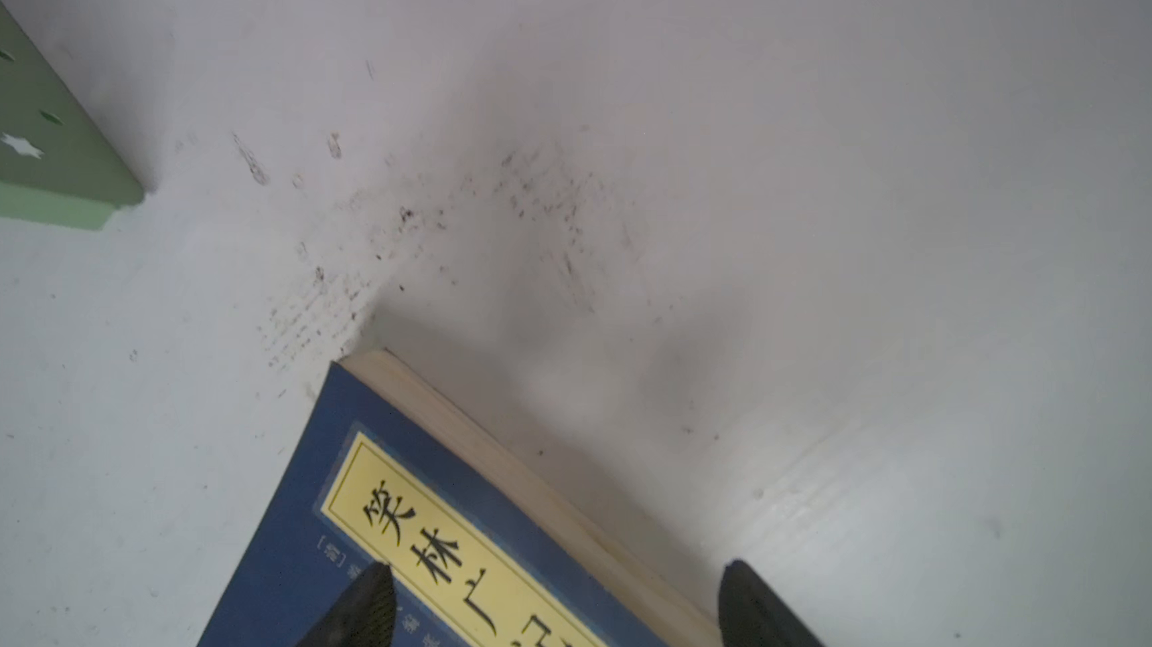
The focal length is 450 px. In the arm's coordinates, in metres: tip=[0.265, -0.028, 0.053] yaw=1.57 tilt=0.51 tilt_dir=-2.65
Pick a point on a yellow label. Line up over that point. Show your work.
Yellow label: pixel (482, 593)
Spot straight below the gripper: (590, 500)
Offset right in the picture ≈ -0.027 m
Offset up in the picture ≈ -0.020 m
Picture right, in the arm's axes = (cos(yaw), sin(yaw)) = (cos(1.57), sin(1.57)) = (0.001, 1.000)
Picture up, in the arm's axes = (-sin(yaw), cos(yaw)) = (-1.000, 0.001)
Move = offset right · picture right + offset up · picture up = -0.027 · (0.001, 1.000) + (-0.020) · (-1.000, 0.001) = (0.020, -0.027) m
Target = tip + move = (0.265, -0.028) + (0.020, -0.027) = (0.285, -0.055) m
Distance to move = √(0.020² + (-0.027)²) = 0.034 m
Lined up already (within 0.02 m)? 0.034 ≥ 0.02, so no
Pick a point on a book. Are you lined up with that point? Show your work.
Book: pixel (544, 638)
Spot straight below the gripper: (590, 500)
Offset right in the picture ≈ -0.009 m
Offset up in the picture ≈ -0.029 m
Picture right, in the arm's axes = (cos(yaw), sin(yaw)) = (cos(1.57), sin(1.57)) = (0.001, 1.000)
Picture up, in the arm's axes = (-sin(yaw), cos(yaw)) = (-1.000, 0.001)
Move = offset right · picture right + offset up · picture up = -0.009 · (0.001, 1.000) + (-0.029) · (-1.000, 0.001) = (0.029, -0.009) m
Target = tip + move = (0.265, -0.028) + (0.029, -0.009) = (0.294, -0.037) m
Distance to move = √(0.029² + (-0.009)²) = 0.030 m
Lined up (within 0.02 m)? 0.030 ≥ 0.02, so no
